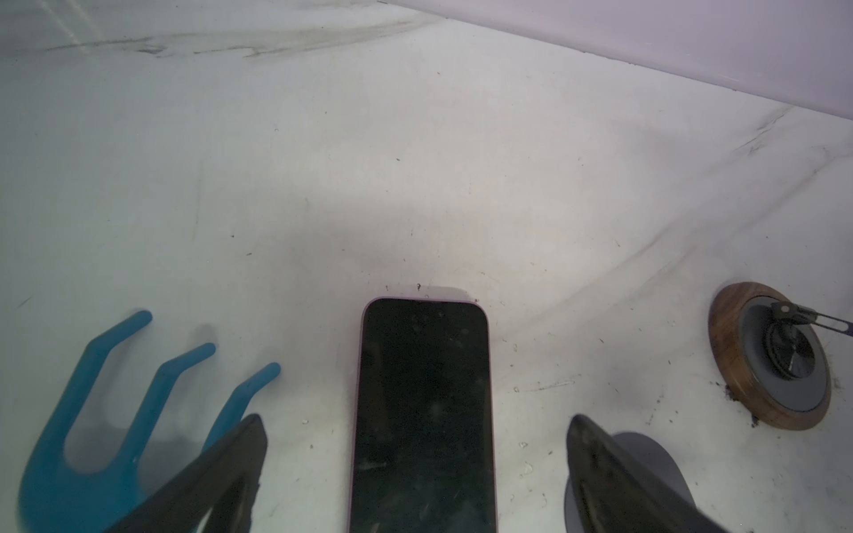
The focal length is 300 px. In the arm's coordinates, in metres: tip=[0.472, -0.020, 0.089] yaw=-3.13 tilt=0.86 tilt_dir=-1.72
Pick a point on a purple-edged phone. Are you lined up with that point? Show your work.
Purple-edged phone: pixel (422, 359)
Going straight down, the gripper lands at: (398, 416)
Offset right in the picture ≈ 0.011 m
Offset up in the picture ≈ 0.025 m
Picture right, in the arm's axes = (cos(yaw), sin(yaw)) = (cos(-3.13), sin(-3.13)) = (-1.000, -0.012)
Picture up, in the arm's axes = (-sin(yaw), cos(yaw)) = (0.012, -1.000)
Move = offset right × picture right + offset up × picture up = 0.011 × (-1.000, -0.012) + 0.025 × (0.012, -1.000) = (-0.011, -0.025) m
Goal = tip + move = (0.472, -0.020) + (-0.011, -0.025) = (0.461, -0.045) m
Distance to move = √((-0.011)² + (-0.025)²) = 0.027 m
Lined up (within 0.02 m)? 0.027 ≥ 0.02, so no
